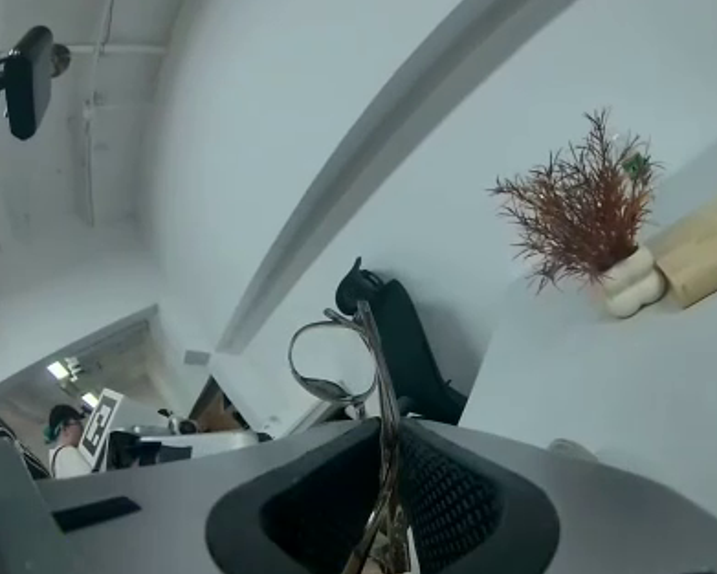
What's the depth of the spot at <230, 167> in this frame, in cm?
About 128.8 centimeters
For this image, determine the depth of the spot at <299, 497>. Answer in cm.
About 6.6 centimeters
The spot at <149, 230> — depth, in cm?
About 227.0 centimeters
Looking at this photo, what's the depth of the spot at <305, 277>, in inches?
About 57.1 inches
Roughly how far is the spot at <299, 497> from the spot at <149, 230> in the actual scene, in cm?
About 297.3 centimeters
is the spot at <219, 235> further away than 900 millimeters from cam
Yes
